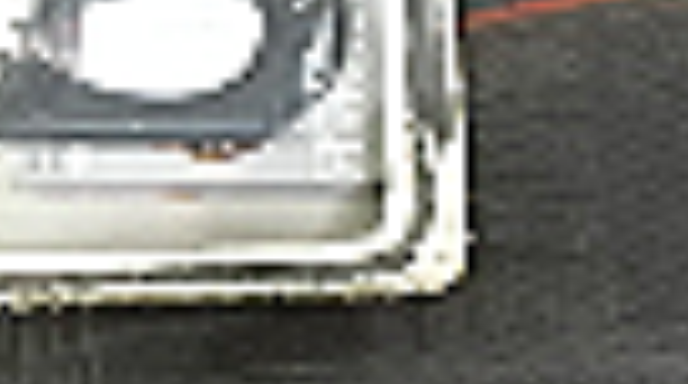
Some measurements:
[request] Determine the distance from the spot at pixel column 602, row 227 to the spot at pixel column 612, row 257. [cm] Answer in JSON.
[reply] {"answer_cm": 2.0}
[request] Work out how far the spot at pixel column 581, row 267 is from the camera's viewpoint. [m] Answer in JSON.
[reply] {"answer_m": 0.582}
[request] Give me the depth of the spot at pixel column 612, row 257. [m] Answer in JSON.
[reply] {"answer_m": 0.578}
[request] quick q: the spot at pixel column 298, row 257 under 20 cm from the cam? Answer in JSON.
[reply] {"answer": false}
